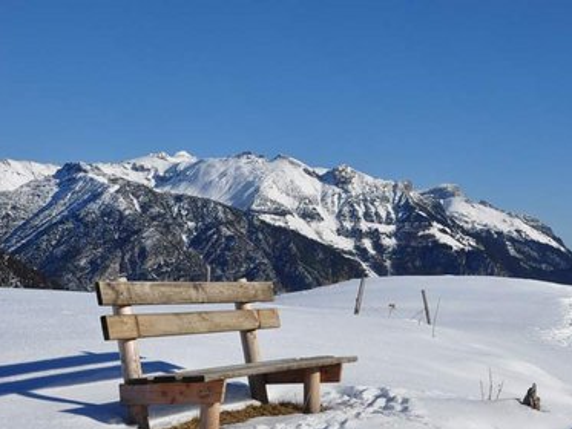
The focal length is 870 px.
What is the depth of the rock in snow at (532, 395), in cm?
932.8
